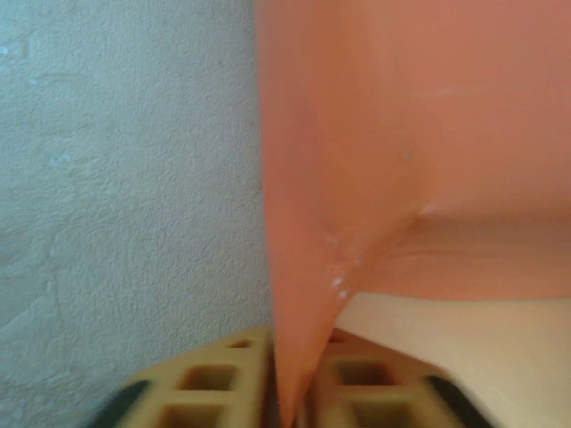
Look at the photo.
> In a straight line, how far is the paper @ (393, 134) from the fingertips, in centimetres? Answer in JSON.
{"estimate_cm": 7.1}
